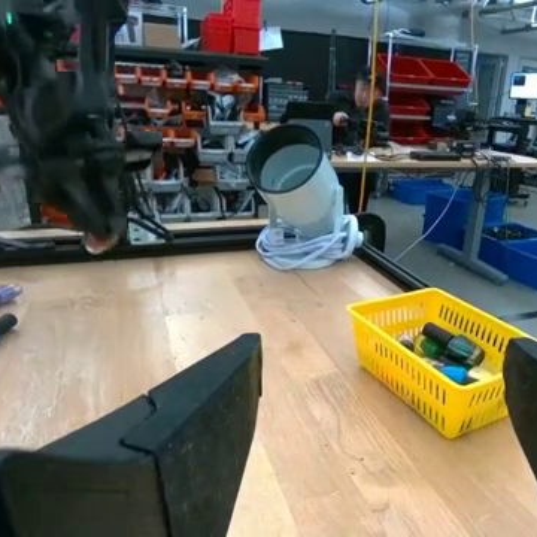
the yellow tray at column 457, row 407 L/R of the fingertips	right
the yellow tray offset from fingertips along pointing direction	19.1cm
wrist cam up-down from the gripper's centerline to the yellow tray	down: 15.6cm
